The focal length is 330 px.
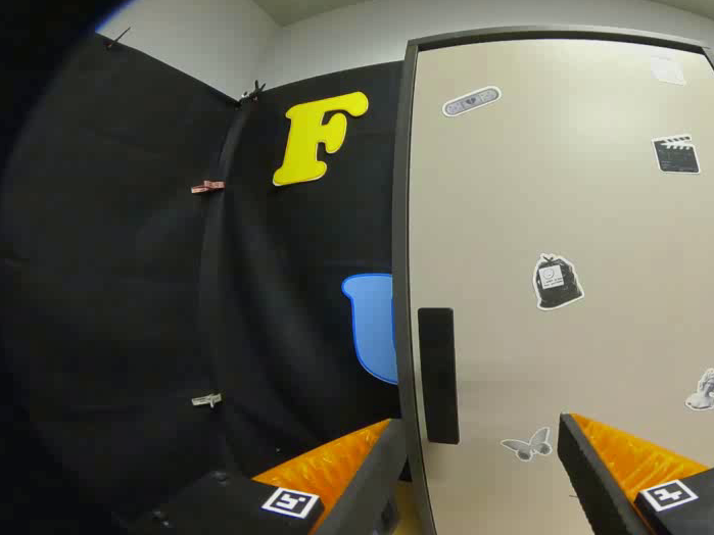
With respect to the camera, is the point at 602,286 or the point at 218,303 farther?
the point at 218,303

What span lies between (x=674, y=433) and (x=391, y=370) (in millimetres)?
637

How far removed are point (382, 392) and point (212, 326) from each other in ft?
1.758

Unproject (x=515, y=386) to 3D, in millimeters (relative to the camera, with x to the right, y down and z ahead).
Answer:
(142, 132, 272)

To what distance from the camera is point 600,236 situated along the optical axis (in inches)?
9.50

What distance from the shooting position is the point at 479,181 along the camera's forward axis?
0.989ft

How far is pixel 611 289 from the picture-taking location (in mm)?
234

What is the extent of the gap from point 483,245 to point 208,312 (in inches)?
33.99

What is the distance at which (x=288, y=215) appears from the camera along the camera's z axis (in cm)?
90.1

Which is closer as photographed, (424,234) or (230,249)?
(424,234)

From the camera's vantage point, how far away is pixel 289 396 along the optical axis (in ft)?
2.847

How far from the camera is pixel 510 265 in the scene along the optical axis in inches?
11.09

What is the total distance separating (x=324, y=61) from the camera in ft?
3.190

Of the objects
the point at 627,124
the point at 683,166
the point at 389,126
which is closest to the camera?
the point at 683,166

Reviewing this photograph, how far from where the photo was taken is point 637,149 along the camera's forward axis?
22.2 centimetres

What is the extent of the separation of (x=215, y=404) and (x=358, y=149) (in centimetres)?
91.3

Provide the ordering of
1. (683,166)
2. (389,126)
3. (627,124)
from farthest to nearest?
(389,126) → (627,124) → (683,166)

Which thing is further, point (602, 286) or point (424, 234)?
point (424, 234)

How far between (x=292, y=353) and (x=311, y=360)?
2.24 inches

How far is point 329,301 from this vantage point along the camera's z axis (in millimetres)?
846

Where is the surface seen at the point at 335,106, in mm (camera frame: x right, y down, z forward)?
(-105, -531, 889)

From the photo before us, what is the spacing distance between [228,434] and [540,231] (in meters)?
1.045

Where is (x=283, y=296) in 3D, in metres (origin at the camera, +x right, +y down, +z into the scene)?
(-0.201, 0.085, 0.885)
